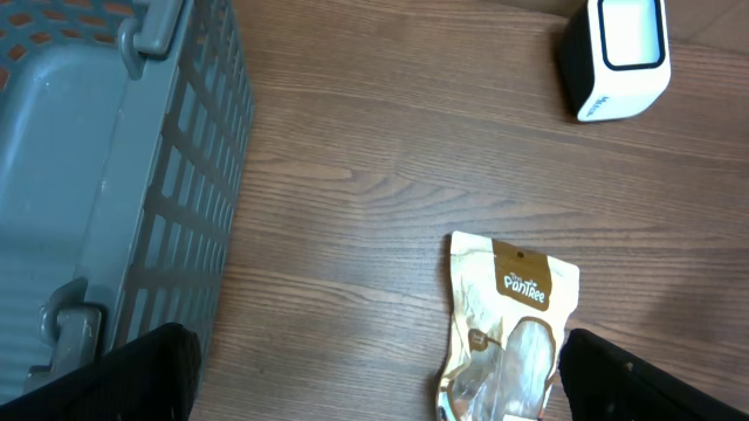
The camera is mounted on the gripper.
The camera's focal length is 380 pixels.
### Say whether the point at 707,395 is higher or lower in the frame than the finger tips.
In the frame, the point at 707,395 appears lower than the finger tips.

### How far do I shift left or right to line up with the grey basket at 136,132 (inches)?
Measured left/right from the fingertips, the grey basket at 136,132 sits 3.9 in to the left.

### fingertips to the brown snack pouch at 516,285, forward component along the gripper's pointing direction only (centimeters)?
The remaining forward travel before the fingers are even with the brown snack pouch at 516,285 is 23.1 cm.

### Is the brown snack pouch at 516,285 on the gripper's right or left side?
Measured against the claw, the brown snack pouch at 516,285 lies right.

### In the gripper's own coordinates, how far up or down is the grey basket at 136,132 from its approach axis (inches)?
The TCP, moving up or down in the gripper's own frame to center on the grey basket at 136,132, needs to go 1.3 in up.

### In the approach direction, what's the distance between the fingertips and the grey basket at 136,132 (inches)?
Ignoring sideways offset, the grey basket at 136,132 is ahead of the fingertips along the approach axis by 3.3 in.

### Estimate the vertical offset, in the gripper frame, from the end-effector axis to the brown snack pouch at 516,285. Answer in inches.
In the gripper's own frame, the vertical correction needed to align with the brown snack pouch at 516,285 is 6.2 in down.

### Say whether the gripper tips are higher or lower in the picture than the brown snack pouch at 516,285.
In the picture, the gripper tips appear lower than the brown snack pouch at 516,285.

